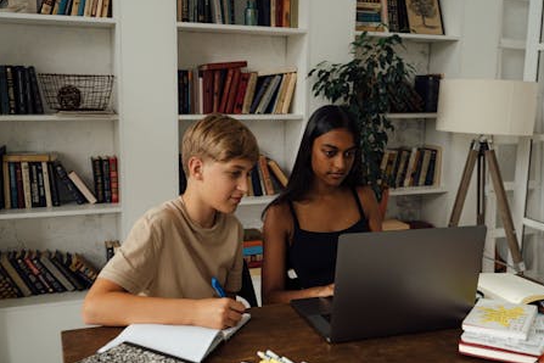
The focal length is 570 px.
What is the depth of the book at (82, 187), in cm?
297.7
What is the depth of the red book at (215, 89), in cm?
315.4
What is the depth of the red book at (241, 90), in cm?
322.5
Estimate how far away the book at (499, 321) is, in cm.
129.3
